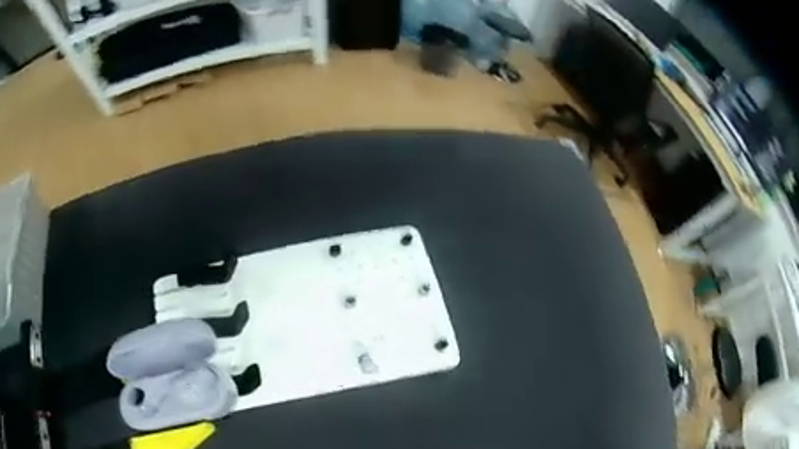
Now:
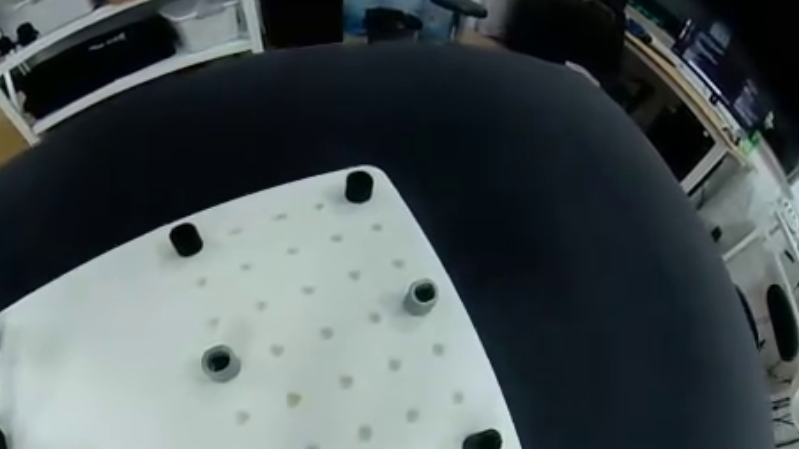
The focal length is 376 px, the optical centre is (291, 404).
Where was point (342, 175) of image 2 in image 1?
[399, 233]
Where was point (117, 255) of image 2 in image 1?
[299, 248]
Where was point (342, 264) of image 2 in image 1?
[396, 272]
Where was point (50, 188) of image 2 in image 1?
[243, 196]
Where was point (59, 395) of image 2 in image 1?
[271, 304]
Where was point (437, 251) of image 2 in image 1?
[435, 272]
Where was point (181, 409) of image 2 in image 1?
[331, 316]
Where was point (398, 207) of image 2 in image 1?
[421, 250]
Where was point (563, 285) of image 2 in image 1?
[493, 291]
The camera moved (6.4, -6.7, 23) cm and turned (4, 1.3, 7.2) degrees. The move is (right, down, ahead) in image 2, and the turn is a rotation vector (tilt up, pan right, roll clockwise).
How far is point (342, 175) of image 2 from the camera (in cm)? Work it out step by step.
Match in image 1: (399, 233)
Lens distortion: too large to triangulate
Depth by eye ≈ 15.6 cm
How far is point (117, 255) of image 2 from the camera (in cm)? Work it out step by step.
Match in image 1: (299, 248)
Lens distortion: too large to triangulate
Depth by eye ≈ 15.5 cm
